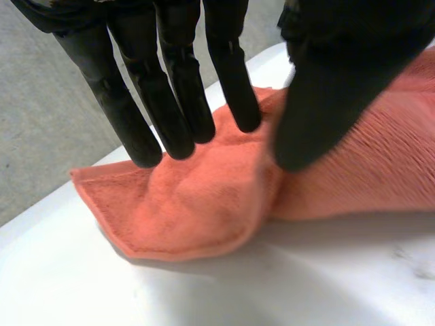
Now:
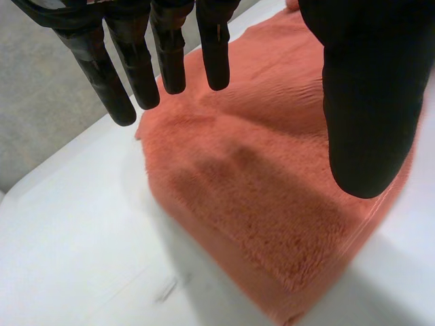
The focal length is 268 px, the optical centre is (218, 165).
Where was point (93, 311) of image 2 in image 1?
out of view
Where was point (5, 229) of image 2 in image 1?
out of view
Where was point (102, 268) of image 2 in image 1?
out of view
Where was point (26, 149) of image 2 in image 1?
out of view
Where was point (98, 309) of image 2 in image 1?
out of view
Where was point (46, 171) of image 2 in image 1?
out of view
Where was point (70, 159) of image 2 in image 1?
out of view
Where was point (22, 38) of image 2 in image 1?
out of view
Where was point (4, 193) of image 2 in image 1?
out of view
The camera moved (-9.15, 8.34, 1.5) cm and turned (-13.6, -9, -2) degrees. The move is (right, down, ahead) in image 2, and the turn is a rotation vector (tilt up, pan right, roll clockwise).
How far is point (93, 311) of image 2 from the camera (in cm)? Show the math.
Same point in image 1: out of view, so can't triangulate
Depth ≈ 17.9 cm
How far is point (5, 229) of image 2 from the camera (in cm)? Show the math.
Same point in image 1: out of view, so can't triangulate
Depth ≈ 39.6 cm
